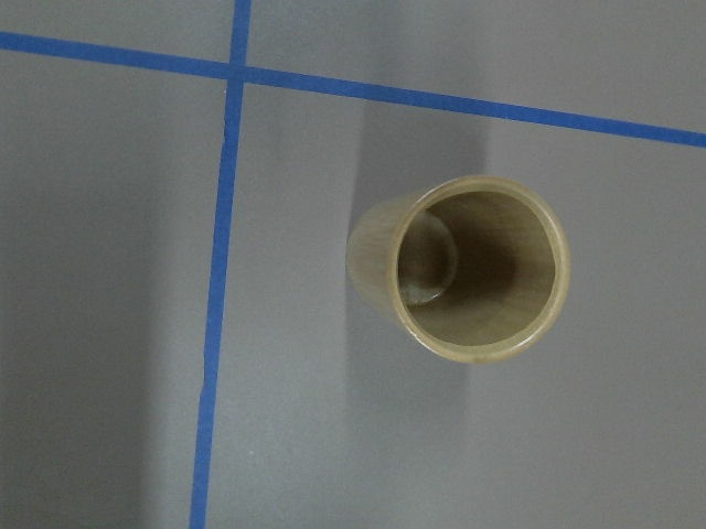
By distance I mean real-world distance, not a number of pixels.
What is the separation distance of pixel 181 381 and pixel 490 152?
255mm

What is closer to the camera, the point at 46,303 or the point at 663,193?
the point at 46,303

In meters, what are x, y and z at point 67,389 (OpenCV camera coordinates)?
(-0.178, 0.079, 0.317)

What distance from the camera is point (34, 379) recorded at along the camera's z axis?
31.3cm

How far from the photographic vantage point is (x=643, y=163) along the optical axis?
1.204 feet

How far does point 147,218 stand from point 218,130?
0.071 metres

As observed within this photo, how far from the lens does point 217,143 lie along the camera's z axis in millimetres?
320

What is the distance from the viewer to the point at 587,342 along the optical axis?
0.370m

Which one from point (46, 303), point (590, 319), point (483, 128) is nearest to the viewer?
point (46, 303)

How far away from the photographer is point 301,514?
1.134 feet

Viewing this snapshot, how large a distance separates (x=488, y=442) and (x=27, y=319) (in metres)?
0.314

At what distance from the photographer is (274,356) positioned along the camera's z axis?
33.5cm

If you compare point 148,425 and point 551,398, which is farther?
point 551,398

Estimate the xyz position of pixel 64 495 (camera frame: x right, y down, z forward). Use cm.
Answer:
(-18.3, 14.7, 32.1)

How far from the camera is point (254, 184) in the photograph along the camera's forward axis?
1.069 feet

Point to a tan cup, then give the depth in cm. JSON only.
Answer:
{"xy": [473, 270], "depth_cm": 31.5}

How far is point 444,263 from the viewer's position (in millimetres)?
341

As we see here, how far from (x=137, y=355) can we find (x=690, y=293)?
0.394 metres
